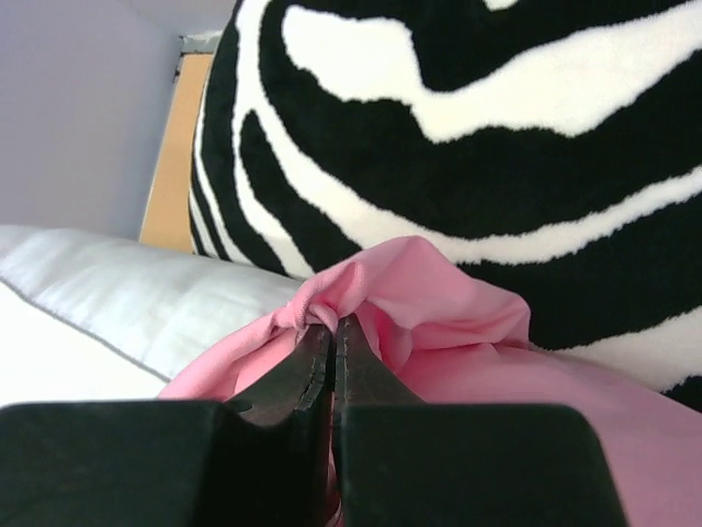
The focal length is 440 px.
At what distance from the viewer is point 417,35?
256mm

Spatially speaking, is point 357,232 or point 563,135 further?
point 357,232

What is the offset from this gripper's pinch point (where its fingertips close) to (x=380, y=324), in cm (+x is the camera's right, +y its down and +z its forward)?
(1.5, 0.3, 1.8)

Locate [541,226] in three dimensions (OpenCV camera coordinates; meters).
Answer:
(0.093, -0.020, 0.214)

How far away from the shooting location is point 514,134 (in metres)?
0.22

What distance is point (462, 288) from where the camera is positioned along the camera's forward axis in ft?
0.61

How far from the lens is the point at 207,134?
361 millimetres

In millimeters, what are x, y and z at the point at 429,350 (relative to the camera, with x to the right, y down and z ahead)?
(34, 37, 193)

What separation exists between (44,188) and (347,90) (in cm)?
50.1

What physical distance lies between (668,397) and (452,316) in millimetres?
107

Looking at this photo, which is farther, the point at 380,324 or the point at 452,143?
the point at 452,143

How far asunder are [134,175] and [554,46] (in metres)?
0.62

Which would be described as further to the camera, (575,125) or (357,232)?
(357,232)

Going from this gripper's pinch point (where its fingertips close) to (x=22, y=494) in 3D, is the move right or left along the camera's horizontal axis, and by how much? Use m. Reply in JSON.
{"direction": "left", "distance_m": 0.018}

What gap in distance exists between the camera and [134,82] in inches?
24.39

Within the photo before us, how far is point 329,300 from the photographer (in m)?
0.15

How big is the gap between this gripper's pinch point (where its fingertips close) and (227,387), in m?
0.04

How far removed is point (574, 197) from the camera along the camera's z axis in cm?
20.3

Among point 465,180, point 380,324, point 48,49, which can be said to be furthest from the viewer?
point 48,49

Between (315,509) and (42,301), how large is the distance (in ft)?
0.84

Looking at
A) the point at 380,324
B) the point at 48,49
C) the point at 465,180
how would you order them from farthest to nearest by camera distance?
the point at 48,49 → the point at 465,180 → the point at 380,324

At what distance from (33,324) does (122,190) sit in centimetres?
45.8

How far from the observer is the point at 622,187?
19.1cm

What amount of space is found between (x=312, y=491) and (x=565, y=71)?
21.7 centimetres

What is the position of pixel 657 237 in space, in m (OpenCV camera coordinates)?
(0.131, -0.013, 0.185)

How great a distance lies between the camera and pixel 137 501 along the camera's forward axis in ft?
0.10

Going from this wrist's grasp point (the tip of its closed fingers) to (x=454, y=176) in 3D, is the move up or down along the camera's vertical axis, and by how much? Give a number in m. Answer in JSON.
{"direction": "up", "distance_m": 0.069}
